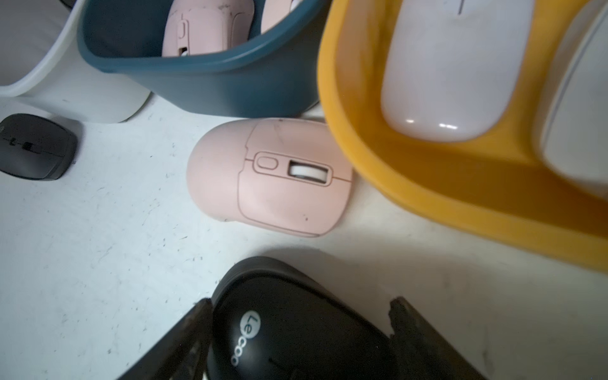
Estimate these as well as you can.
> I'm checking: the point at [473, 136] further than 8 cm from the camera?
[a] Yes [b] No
a
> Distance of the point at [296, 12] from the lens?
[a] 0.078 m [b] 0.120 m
a
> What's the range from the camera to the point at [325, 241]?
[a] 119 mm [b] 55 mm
a
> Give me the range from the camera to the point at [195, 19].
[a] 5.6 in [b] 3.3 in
a
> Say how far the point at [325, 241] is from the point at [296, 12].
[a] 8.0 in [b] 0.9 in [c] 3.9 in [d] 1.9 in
c
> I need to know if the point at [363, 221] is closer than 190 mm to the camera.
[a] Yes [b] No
a
